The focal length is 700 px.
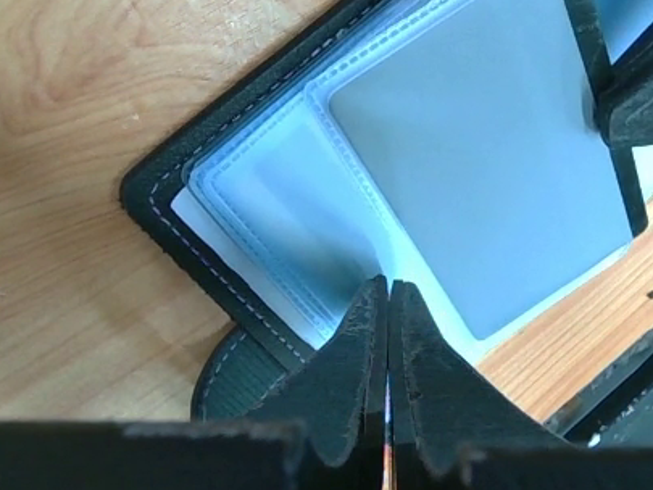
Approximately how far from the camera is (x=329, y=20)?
0.404ft

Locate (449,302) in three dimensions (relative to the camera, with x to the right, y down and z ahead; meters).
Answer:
(0.029, 0.013, 0.163)

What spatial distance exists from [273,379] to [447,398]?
77 mm

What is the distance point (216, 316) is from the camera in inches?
5.67

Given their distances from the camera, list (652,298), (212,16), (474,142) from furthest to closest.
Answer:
(652,298) > (474,142) > (212,16)

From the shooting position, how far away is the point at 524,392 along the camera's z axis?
215 mm

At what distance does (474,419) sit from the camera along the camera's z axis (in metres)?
0.077

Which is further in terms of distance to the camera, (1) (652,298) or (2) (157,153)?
(1) (652,298)

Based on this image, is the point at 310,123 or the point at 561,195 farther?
the point at 561,195

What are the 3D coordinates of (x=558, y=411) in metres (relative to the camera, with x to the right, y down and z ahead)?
(0.083, 0.060, 0.245)

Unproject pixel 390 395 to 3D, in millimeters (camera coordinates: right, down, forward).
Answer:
(8, 19, 89)

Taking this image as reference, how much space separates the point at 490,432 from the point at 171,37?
0.079 metres

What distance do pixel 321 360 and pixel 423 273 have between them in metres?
0.060

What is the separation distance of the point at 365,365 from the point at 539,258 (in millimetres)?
82

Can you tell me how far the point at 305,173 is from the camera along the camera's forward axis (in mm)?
130

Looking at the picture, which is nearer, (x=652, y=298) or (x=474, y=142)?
(x=474, y=142)

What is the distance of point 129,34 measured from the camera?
11.1 centimetres

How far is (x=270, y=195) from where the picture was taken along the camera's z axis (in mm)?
129

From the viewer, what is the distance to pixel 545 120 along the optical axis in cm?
14.0

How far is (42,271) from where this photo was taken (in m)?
0.122

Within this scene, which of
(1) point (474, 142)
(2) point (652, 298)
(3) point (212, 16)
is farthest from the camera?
(2) point (652, 298)

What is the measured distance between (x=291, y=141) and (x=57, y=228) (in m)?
0.042

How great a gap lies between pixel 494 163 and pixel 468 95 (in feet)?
0.059
